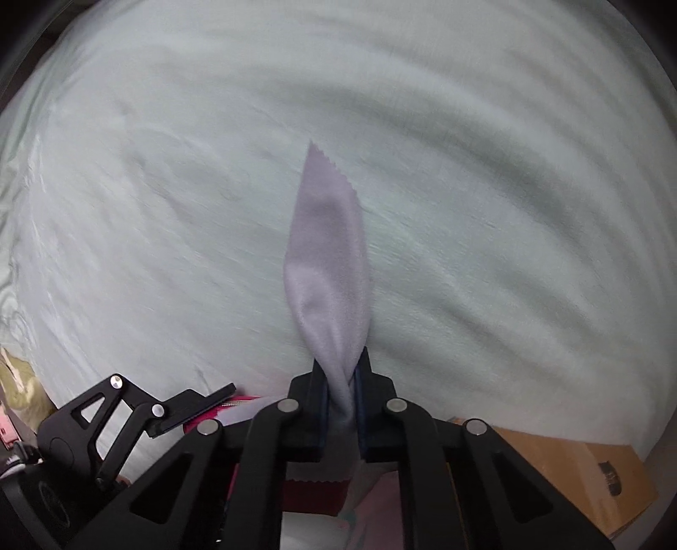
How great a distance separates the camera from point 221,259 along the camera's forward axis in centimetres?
10.4

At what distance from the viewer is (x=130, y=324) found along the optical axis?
0.122m

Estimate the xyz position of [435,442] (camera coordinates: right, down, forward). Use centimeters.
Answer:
(2.7, 4.3, 6.1)

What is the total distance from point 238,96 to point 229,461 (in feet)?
0.470

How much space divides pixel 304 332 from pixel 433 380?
0.186 feet

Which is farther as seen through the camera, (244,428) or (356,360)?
(356,360)

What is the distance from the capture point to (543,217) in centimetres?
7.8

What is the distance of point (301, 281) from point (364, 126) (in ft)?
0.213

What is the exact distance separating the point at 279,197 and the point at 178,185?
0.177 feet

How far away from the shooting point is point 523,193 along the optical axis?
3.08 inches

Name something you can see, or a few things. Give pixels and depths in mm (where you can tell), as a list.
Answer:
- pouch (229,408)
- lilac cloth (328,262): 97 mm

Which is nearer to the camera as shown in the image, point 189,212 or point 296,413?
point 296,413

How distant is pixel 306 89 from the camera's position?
83 mm

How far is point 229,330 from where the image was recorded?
11.0cm

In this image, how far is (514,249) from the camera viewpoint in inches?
3.28

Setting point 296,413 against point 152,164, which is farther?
point 152,164

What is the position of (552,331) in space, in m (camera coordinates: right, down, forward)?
(0.095, 0.019, 0.086)

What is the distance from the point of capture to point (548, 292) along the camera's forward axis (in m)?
0.083
